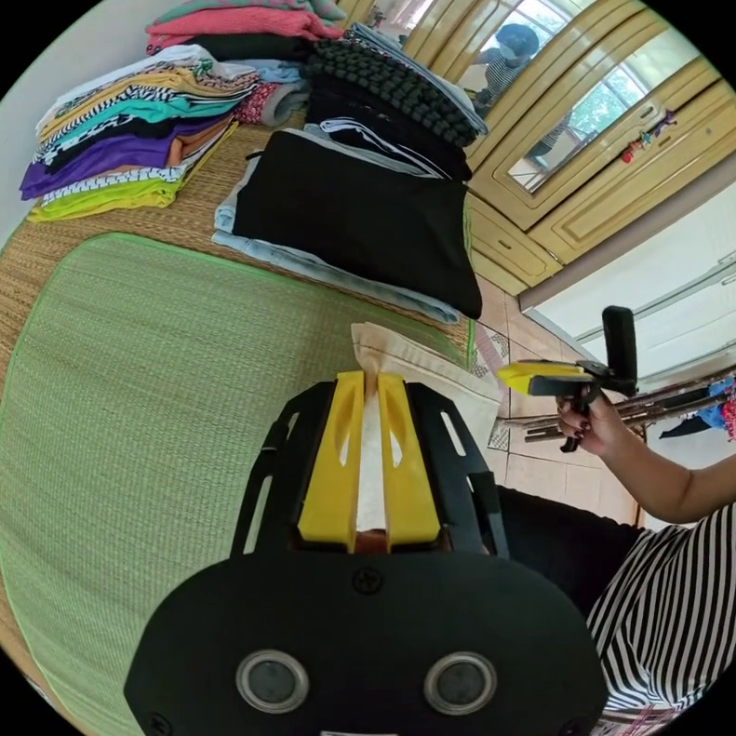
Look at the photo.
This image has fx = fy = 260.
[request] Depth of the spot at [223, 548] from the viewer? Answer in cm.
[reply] Roughly 26.5 centimeters
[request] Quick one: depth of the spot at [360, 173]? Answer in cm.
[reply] Roughly 42.7 centimeters
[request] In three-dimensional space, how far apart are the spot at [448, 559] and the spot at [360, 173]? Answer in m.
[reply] Roughly 0.565 meters
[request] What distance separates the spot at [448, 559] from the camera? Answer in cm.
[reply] Roughly 4.8 centimeters
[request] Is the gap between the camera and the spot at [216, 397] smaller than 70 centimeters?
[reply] Yep
